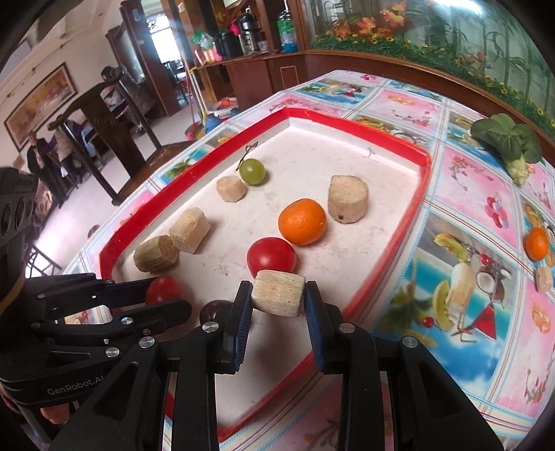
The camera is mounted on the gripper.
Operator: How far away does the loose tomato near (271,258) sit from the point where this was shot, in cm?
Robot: 13.0 centimetres
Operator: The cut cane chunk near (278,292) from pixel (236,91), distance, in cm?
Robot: 168.8 centimetres
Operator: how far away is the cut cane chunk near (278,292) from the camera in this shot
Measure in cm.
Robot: 11.1 centimetres
